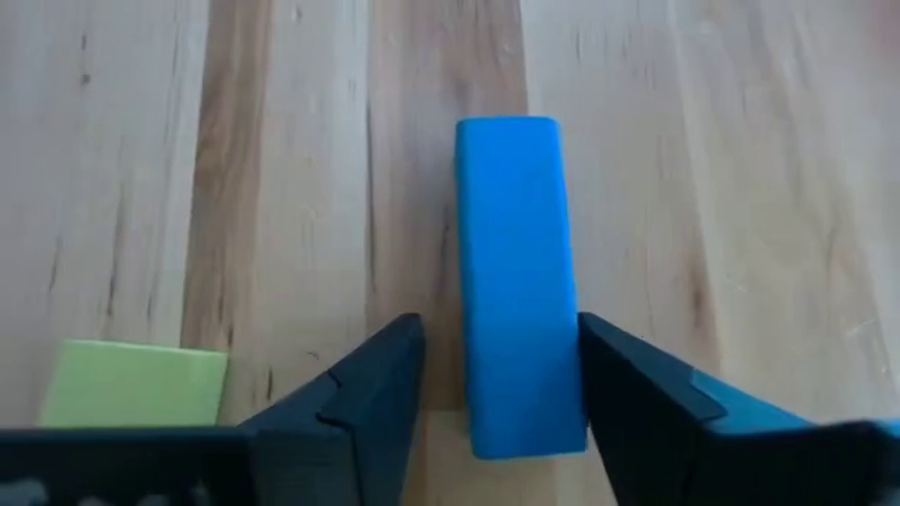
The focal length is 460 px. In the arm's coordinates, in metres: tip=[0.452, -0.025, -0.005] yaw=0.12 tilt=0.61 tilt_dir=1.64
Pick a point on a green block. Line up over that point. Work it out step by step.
Green block: at (127, 385)
Going straight down, the gripper lands at: (499, 331)
Offset right in the picture ≈ -0.078 m
Offset up in the picture ≈ -0.013 m
Picture right, in the arm's axes = (cos(yaw), sin(yaw)) = (cos(0.12), sin(0.12)) = (0.993, 0.120)
Picture up, in the arm's axes = (-sin(yaw), cos(yaw)) = (-0.120, 0.993)
Move = offset right × picture right + offset up × picture up = -0.078 × (0.993, 0.120) + (-0.013) × (-0.120, 0.993) = (-0.076, -0.022) m
Target = tip + move = (0.452, -0.025) + (-0.076, -0.022) = (0.376, -0.047) m
Distance to move = √((-0.076)² + (-0.022)²) = 0.079 m
Lined up to begin with (within 0.02 m)? 0.079 ≥ 0.02, so no
